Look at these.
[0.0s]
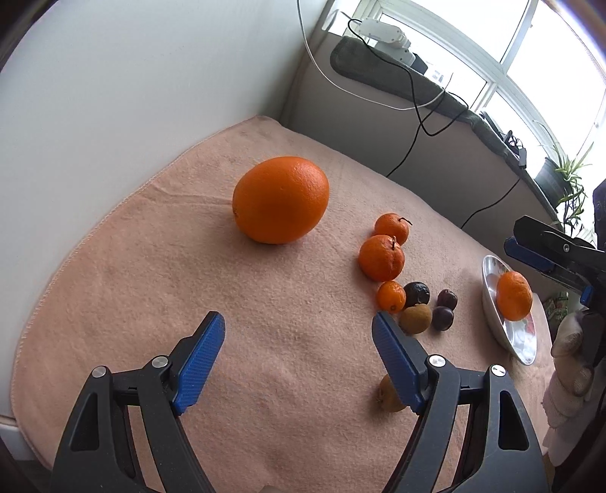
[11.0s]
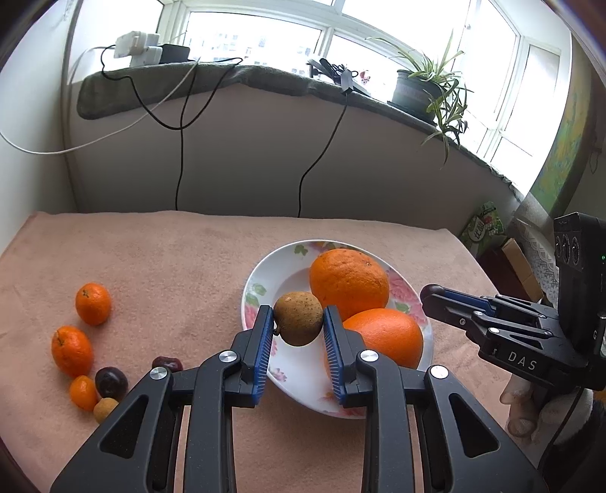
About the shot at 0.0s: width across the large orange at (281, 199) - 0.072 m
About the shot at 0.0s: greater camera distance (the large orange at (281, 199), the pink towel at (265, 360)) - the large orange
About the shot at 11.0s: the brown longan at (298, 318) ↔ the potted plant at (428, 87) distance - 0.546 m
